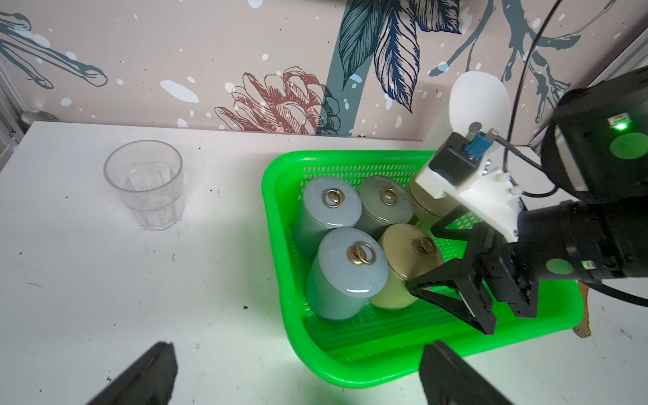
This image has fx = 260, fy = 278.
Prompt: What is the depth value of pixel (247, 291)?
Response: 0.331 metres

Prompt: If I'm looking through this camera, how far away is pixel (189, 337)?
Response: 0.282 metres

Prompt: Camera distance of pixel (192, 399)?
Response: 0.253 metres

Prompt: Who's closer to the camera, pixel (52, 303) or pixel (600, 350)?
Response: Pixel (52, 303)

